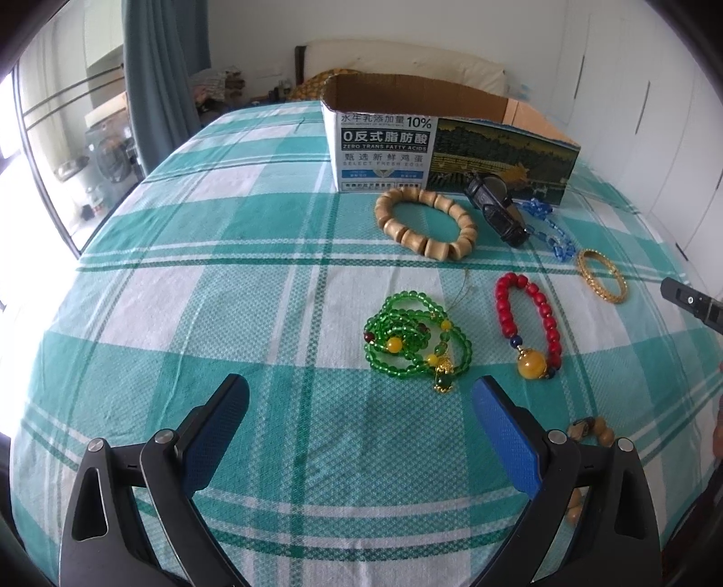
Measured from the camera, the farther of point (392, 154) and point (426, 355) is point (392, 154).
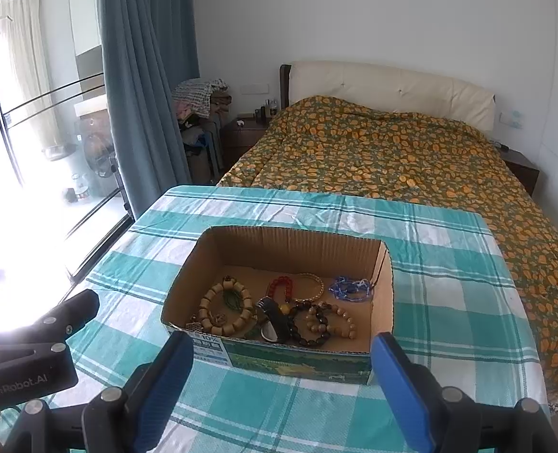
Measured from the camera, the farther of point (275, 326) and point (86, 268) is point (86, 268).
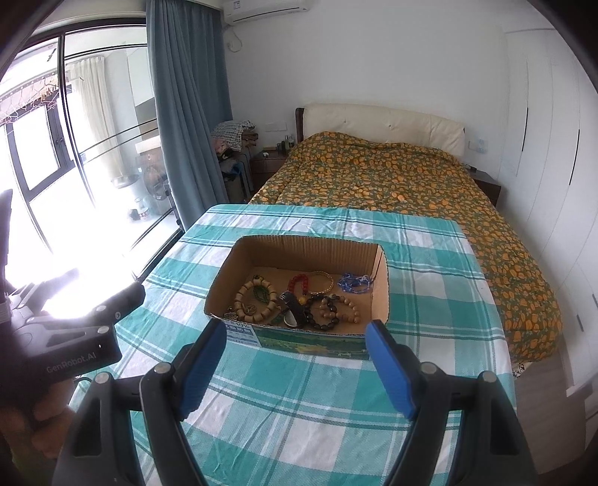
Measured from the camera, the farther of point (423, 386) and point (410, 151) is point (410, 151).
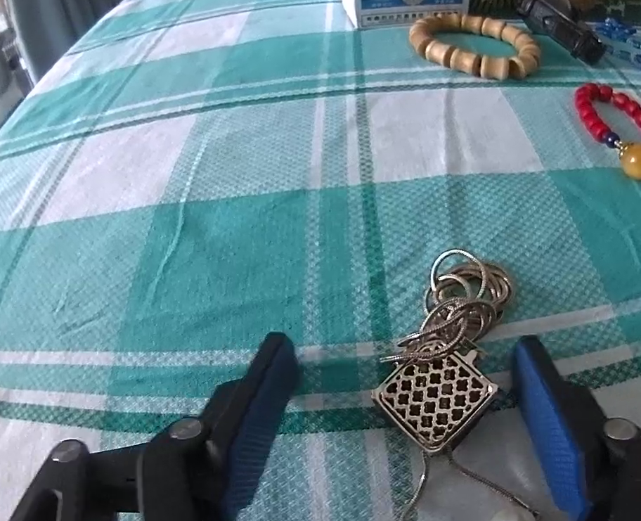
Measured from the camera, the farther of point (519, 437) and point (145, 115) is point (145, 115).
